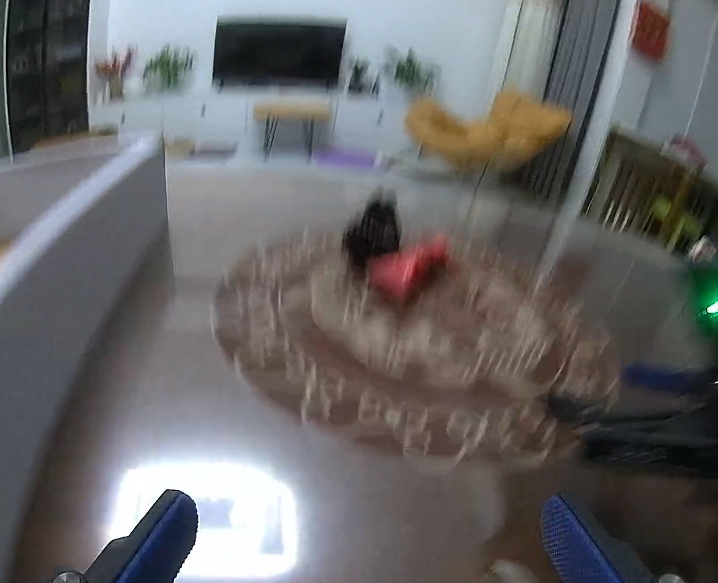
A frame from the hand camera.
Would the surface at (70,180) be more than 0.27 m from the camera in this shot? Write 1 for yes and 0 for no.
1
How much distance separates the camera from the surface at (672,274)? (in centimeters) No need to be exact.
Depth: 58 cm.
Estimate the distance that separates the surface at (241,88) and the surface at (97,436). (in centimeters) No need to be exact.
I'd say 303 cm.
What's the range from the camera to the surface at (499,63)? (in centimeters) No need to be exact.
Roughly 258 cm from the viewpoint.
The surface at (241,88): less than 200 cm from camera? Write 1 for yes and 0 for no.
0
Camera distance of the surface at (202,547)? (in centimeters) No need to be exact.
16 cm.
